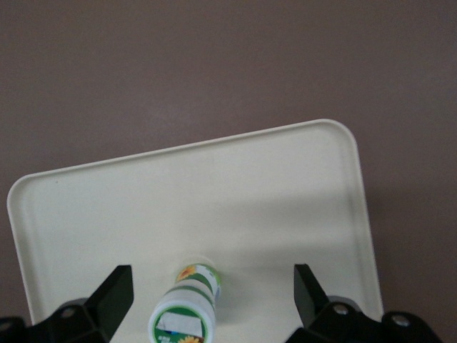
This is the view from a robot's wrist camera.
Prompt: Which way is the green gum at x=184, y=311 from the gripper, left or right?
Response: Left!

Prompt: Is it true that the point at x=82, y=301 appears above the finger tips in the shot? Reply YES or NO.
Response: NO.

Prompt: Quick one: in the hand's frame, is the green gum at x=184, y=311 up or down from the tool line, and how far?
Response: It's 6.9 centimeters down.

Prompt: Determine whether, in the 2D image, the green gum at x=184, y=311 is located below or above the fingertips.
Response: In the 2D image, the green gum at x=184, y=311 is below the fingertips.

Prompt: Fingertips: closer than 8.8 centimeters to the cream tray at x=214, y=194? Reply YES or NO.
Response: NO.

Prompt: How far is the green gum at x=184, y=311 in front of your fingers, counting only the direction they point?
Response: Close to 6.0 centimeters.

